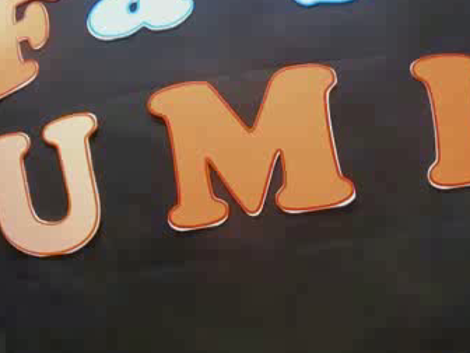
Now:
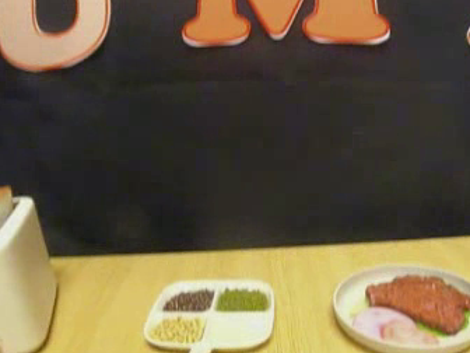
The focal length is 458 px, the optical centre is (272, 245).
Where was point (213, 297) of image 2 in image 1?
out of view
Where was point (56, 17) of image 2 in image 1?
[51, 205]
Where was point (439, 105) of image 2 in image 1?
[410, 249]
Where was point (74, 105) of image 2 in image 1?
[81, 286]
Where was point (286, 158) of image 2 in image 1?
[278, 319]
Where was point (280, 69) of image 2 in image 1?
[260, 240]
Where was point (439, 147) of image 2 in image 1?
[416, 287]
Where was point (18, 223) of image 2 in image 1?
out of view
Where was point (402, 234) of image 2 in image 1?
out of view
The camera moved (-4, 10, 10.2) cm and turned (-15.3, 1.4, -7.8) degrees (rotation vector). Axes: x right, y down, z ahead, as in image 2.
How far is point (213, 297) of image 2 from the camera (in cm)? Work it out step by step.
Match in image 1: out of view, so can't triangulate
Depth by eye ≈ 60.5 cm
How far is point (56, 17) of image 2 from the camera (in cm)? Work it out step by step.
Match in image 1: (51, 205)
Lens distortion: too large to triangulate
Depth by eye ≈ 66.6 cm
